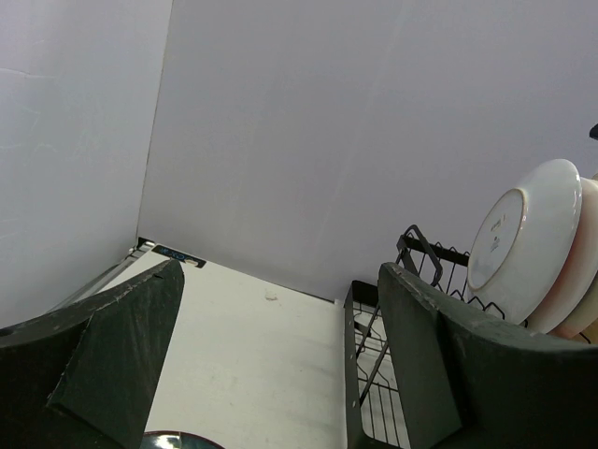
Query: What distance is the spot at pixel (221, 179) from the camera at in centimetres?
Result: 74.0
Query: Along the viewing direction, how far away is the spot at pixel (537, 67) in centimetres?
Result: 61.9
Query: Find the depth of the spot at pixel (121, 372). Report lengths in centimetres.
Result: 9.8
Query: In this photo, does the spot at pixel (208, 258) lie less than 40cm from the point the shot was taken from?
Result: no
